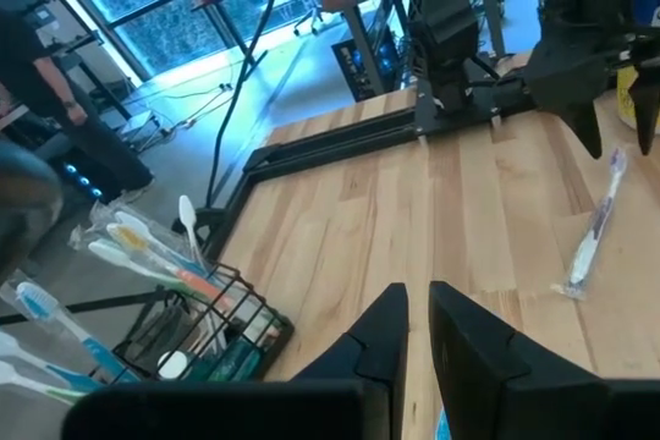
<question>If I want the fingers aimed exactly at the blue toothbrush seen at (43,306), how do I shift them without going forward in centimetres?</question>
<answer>left by 26.7 centimeters / down by 10.3 centimeters</answer>
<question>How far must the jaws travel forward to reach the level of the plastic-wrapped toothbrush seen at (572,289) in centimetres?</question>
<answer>about 20.5 centimeters</answer>
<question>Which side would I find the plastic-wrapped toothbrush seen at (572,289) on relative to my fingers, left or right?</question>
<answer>right</answer>
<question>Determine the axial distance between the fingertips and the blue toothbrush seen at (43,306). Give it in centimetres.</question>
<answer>about 15.8 centimeters</answer>
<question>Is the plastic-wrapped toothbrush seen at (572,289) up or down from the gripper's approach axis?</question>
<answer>down</answer>
